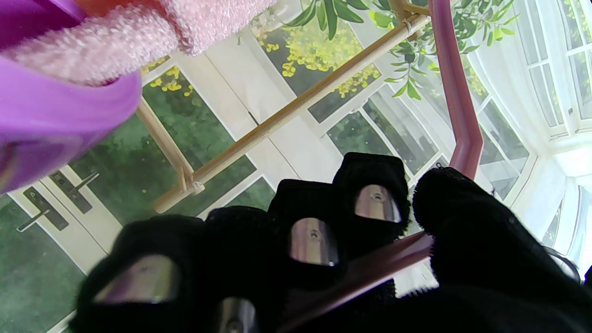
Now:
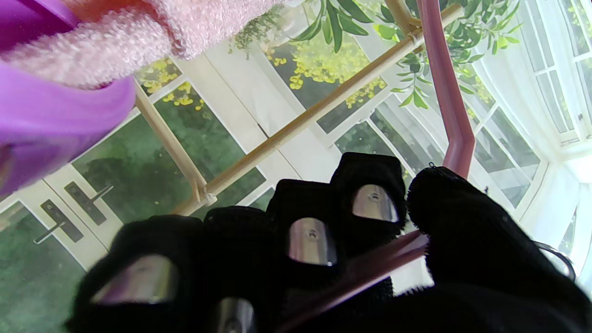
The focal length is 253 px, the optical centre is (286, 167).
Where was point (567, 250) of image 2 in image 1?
[551, 242]
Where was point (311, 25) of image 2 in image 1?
[305, 10]
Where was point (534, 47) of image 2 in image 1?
[529, 39]
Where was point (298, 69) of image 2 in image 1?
[290, 56]
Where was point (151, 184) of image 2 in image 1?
[138, 172]
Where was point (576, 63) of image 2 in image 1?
[569, 57]
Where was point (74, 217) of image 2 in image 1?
[59, 205]
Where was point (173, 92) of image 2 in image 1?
[160, 77]
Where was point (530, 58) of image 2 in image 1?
[524, 51]
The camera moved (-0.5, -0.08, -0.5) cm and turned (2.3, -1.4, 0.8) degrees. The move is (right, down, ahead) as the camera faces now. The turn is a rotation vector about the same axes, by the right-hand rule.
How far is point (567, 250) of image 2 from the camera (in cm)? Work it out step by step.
Same point in image 1: (551, 242)
Lens distortion: too large to triangulate
Depth ≈ 53.9 cm
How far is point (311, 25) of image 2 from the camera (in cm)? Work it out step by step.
Same point in image 1: (305, 10)
Lens distortion: small
Without the rotation = (305, 10) rotated by (-2.3, 1.4, -0.8) degrees = (309, 23)
Shift in x = 309 - 311 = -2 px, too small to triangulate
Depth ≈ 46.8 cm
